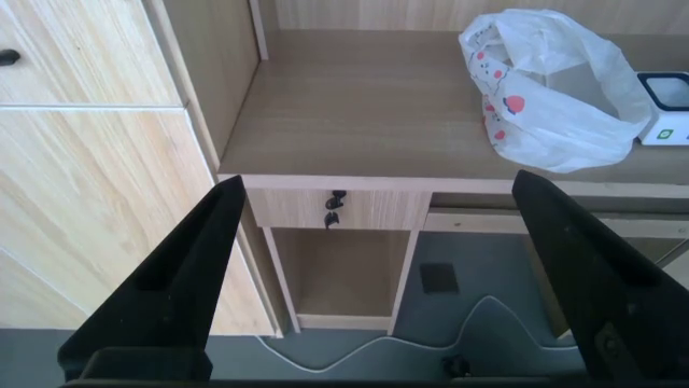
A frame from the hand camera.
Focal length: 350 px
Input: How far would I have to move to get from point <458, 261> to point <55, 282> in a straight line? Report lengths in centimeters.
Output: approx 100.1 centimeters
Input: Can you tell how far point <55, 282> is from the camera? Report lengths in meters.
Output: About 0.690 meters from the camera.
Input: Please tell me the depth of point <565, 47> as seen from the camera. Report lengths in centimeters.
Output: Somewhere near 57.4 centimeters.
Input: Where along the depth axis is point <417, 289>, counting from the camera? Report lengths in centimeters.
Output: 103.9 centimeters or so.
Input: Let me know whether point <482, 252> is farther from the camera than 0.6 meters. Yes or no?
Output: yes
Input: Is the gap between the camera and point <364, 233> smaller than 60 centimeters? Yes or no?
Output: no
